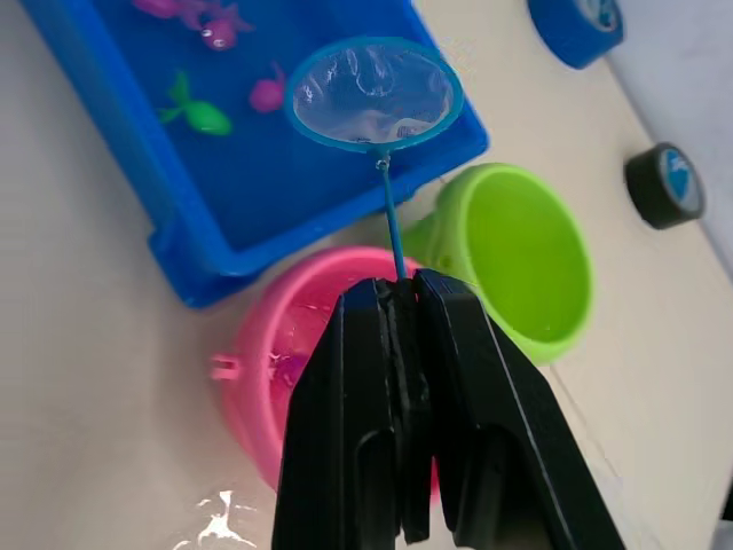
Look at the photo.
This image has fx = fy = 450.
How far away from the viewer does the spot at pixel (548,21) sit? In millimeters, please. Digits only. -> 548
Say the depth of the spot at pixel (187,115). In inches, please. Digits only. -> 9.6
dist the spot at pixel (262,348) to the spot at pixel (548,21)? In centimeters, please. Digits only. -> 56.2
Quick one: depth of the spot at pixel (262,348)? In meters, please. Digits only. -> 0.177
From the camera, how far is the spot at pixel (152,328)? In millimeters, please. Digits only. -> 220
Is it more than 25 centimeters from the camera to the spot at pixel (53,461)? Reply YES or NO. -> NO.
